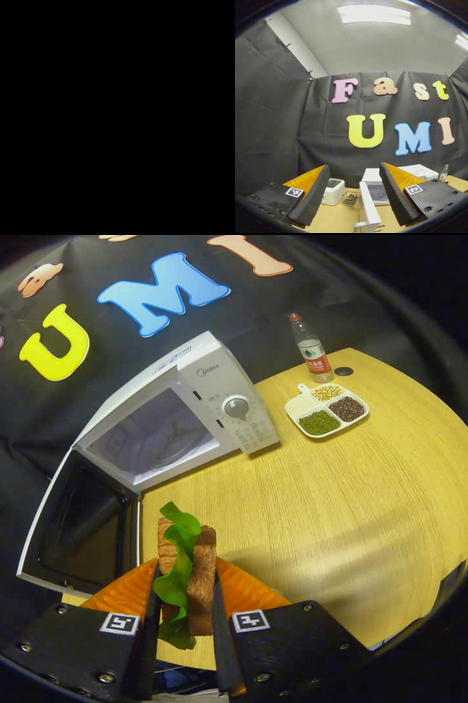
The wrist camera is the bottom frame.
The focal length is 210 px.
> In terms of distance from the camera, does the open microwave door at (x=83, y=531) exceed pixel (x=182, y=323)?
no
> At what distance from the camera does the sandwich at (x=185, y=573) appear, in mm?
The sandwich at (x=185, y=573) sits about 108 mm away.
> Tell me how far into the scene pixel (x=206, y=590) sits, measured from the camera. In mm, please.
Close to 103 mm.
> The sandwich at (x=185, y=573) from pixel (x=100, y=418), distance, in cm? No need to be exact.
approx 38 cm
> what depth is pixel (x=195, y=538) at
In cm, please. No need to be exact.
Maybe 13 cm.
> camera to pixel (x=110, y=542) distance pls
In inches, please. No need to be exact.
Approximately 12 in.
